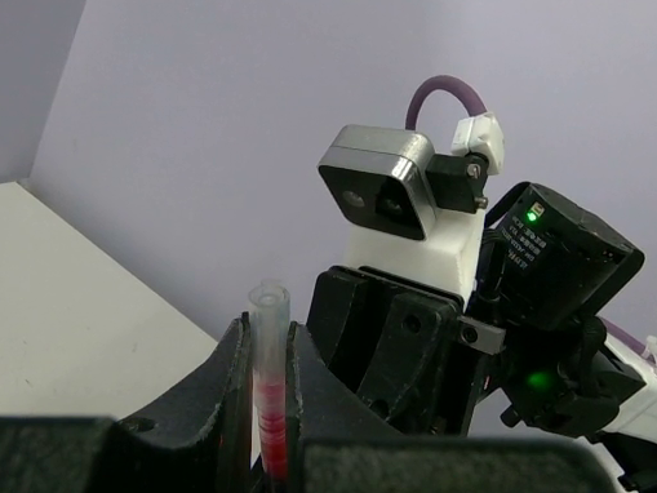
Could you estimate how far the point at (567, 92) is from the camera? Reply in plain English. The depth is 597 mm.
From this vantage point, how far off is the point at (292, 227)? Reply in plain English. That's 738 mm.
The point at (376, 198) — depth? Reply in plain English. Depth: 201 mm.
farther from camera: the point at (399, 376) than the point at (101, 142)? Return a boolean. False
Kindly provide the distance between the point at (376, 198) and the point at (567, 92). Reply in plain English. Best guess: 493 mm.
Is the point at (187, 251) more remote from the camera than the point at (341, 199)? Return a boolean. True
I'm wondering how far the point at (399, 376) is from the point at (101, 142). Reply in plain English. It comes to 753 mm.
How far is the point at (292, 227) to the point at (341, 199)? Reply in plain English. Just about 524 mm.
